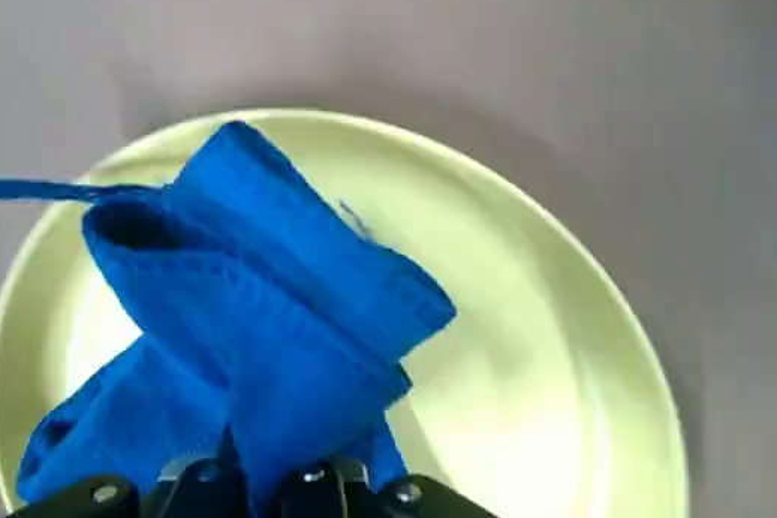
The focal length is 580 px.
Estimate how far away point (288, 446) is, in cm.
11.5
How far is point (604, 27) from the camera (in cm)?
13.8
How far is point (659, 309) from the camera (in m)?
0.143
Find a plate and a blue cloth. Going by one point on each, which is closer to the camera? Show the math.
Plate: pixel (539, 409), depth ≈ 15.6 cm
Blue cloth: pixel (280, 319), depth ≈ 13.6 cm
Compare the depths: 13.6 < 15.6
Closer to the camera: blue cloth
